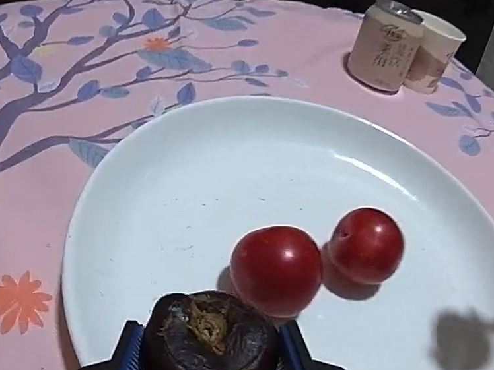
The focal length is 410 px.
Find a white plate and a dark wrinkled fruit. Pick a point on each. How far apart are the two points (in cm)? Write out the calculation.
White plate: at (444, 344), depth ~ 19.1 cm
Dark wrinkled fruit: at (209, 350), depth ~ 10.7 cm
Gap across the image ~ 13.3 cm
Depth gap = 19.1 - 10.7 = 8.4 cm
Distance = sqrt(gap across the image**2 + depth gap**2) = sqrt(13.3**2 + 8.4**2) = 15.7 cm
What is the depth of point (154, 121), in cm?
22.0
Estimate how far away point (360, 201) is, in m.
0.25
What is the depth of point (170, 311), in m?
0.11
